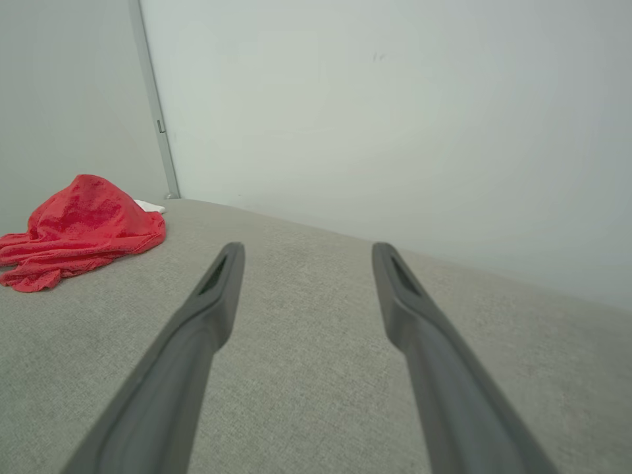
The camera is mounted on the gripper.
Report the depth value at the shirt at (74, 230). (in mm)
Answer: From the viewpoint of this photo, the shirt at (74, 230) is 430 mm away.
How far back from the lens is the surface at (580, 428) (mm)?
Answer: The estimated depth of the surface at (580, 428) from the camera is 212 mm.
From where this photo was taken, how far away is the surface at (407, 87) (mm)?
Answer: The z-distance from the camera to the surface at (407, 87) is 551 mm.
